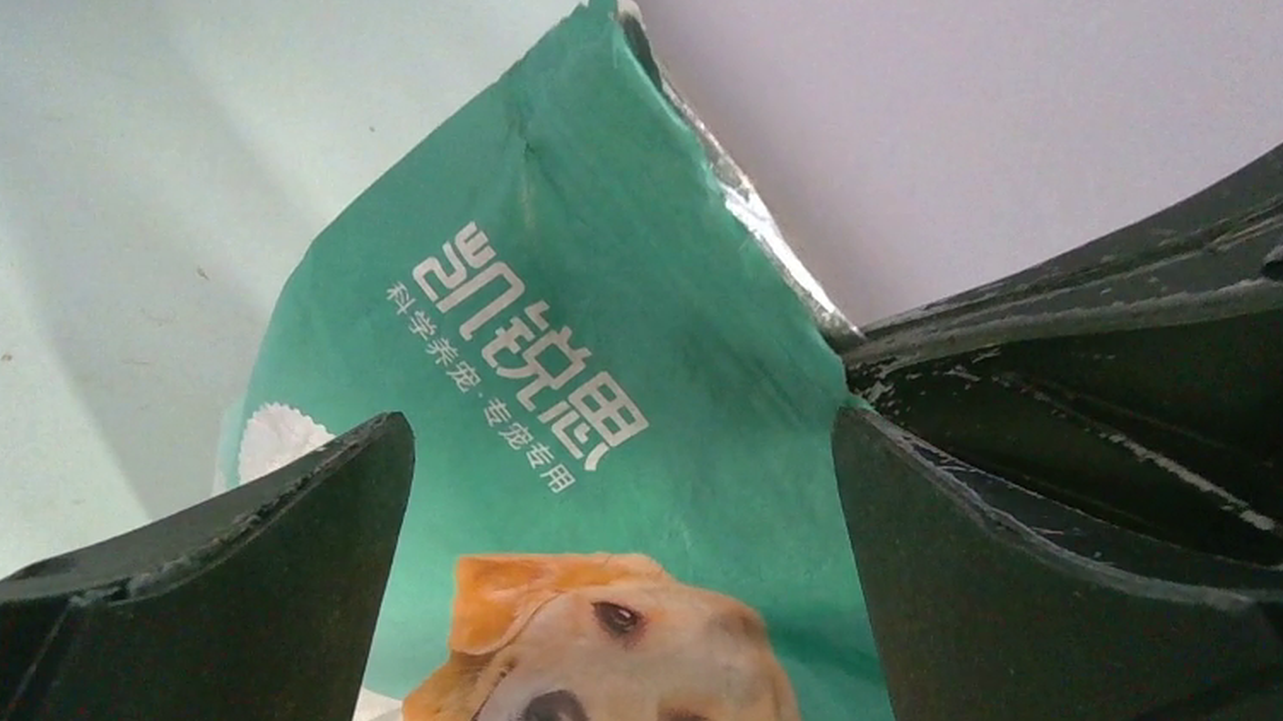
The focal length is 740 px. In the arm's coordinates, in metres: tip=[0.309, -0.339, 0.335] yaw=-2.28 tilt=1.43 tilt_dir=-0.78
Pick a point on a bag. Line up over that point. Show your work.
Bag: at (540, 301)
Where the gripper would land: (571, 470)
Offset right in the image: about -0.019 m
Offset up in the image: about 0.025 m
Image right, in the arm's axes = (cos(yaw), sin(yaw)) = (cos(-2.28), sin(-2.28)) = (-0.651, -0.759)
Image up, in the arm's axes = (-sin(yaw), cos(yaw)) = (0.759, -0.651)
Move = offset right * image right + offset up * image up = -0.019 * (-0.651, -0.759) + 0.025 * (0.759, -0.651) = (0.031, -0.002) m
Target = tip + move = (0.309, -0.339) + (0.031, -0.002) = (0.340, -0.341) m
Distance to move = sqrt(0.031^2 + (-0.002)^2) = 0.031 m
Already lined up (within 0.02 m)? 0.031 >= 0.02, so no
